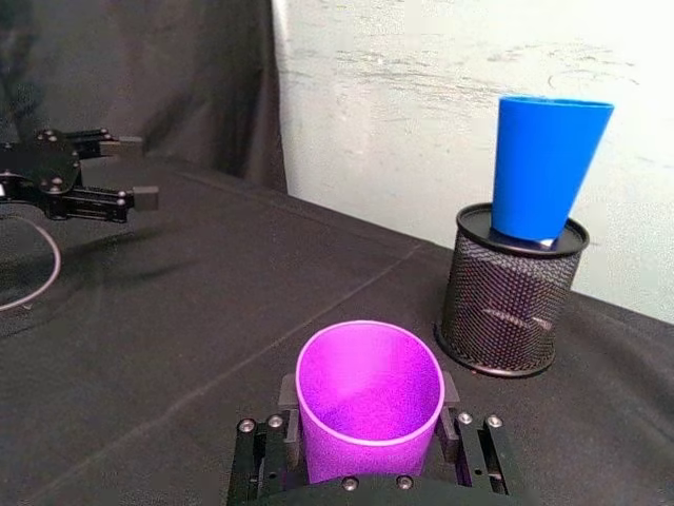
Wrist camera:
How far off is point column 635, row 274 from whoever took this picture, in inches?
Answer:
23.0 inches
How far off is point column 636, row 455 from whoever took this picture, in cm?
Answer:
23.0 centimeters
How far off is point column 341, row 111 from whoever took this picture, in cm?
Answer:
85.6 centimeters
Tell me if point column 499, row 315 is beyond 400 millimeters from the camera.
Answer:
no
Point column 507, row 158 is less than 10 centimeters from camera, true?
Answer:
no
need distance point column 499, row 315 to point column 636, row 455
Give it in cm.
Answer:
10.3 centimeters
